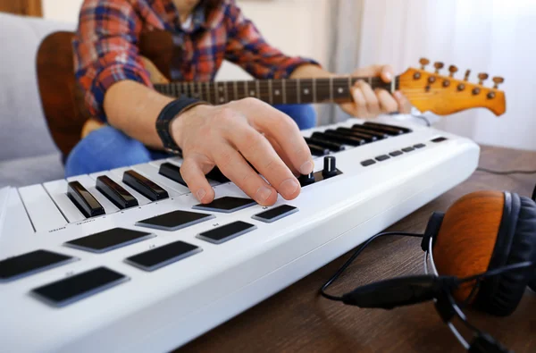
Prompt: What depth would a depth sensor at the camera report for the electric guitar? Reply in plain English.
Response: Around 1.035 m.

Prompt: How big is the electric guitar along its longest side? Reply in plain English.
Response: Approximately 0.930 m.

